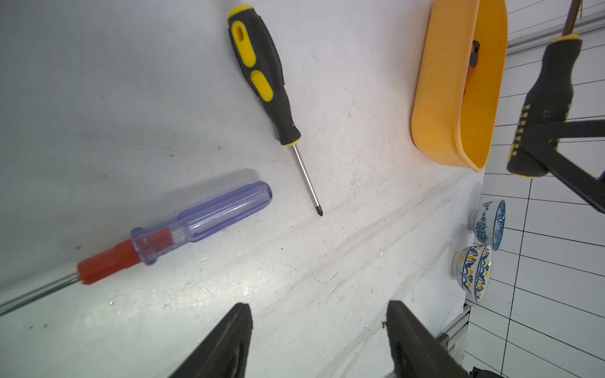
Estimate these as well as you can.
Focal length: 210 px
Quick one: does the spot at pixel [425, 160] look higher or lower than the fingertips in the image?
higher

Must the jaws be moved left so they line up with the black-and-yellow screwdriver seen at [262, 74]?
yes

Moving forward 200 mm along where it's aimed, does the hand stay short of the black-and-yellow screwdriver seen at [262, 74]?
no

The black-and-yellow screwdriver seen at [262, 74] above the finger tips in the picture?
yes

